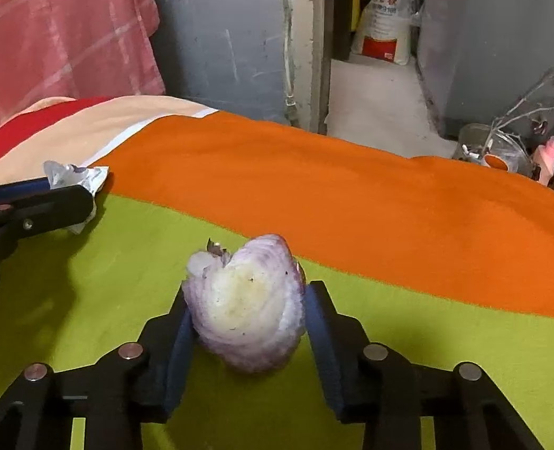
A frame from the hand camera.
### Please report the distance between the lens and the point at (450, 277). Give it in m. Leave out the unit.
0.120

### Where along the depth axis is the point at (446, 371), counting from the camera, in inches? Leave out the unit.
3.0

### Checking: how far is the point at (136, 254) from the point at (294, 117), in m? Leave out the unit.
0.516

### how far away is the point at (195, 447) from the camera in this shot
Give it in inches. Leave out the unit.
3.5

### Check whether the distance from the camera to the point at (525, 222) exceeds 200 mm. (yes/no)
no

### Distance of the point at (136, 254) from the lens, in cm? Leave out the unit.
13.2

